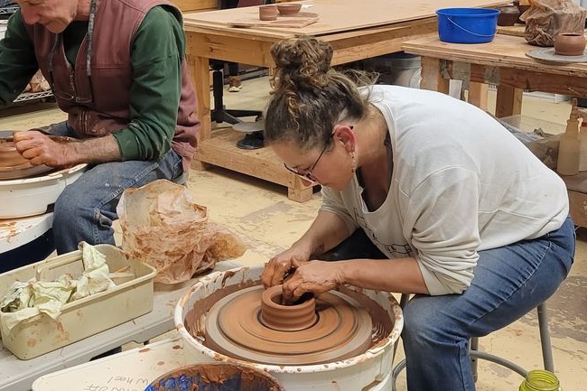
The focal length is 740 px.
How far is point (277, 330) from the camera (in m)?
1.50
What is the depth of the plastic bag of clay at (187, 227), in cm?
197.7
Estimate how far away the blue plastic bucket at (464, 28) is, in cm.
347.9
